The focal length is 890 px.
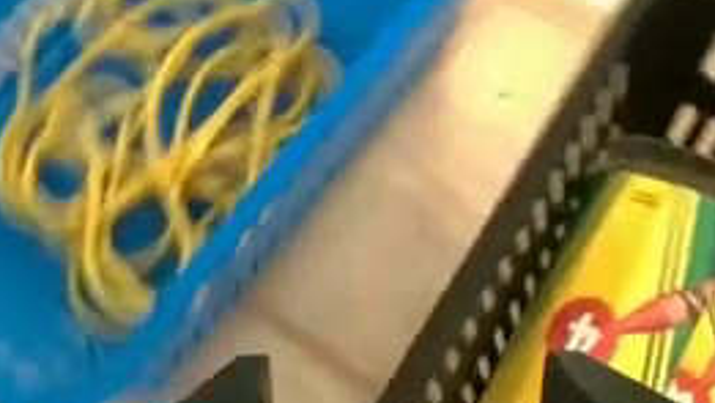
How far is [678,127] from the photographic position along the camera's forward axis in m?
0.210

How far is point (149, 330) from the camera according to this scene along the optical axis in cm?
16.0

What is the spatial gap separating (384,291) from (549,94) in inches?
2.65

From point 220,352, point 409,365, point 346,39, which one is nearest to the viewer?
point 409,365

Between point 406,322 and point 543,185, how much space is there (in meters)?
0.057

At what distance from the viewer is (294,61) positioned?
0.231 m

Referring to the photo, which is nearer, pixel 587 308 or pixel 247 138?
pixel 587 308

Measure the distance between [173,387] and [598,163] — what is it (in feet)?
0.366

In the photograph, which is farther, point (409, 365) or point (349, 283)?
point (349, 283)

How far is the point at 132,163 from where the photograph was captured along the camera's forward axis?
22.5 cm

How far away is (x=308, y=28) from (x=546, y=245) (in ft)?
0.296

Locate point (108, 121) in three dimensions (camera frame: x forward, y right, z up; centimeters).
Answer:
(23.0, -6.4, 2.0)

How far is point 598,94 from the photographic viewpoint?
179 millimetres

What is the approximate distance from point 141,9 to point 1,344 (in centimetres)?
10.1

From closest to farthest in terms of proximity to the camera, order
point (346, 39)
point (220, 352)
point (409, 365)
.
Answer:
point (409, 365) → point (220, 352) → point (346, 39)

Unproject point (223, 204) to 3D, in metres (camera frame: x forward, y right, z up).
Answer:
(0.218, -0.033, -0.001)

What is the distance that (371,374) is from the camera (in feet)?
0.691

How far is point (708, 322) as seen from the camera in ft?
0.551

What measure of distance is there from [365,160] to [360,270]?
0.029 metres

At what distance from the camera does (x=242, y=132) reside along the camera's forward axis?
0.226 m

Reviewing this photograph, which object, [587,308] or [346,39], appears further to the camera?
[346,39]

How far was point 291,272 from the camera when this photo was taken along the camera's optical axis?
0.727 feet

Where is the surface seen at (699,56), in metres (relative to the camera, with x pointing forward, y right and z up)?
(0.192, 0.072, 0.031)
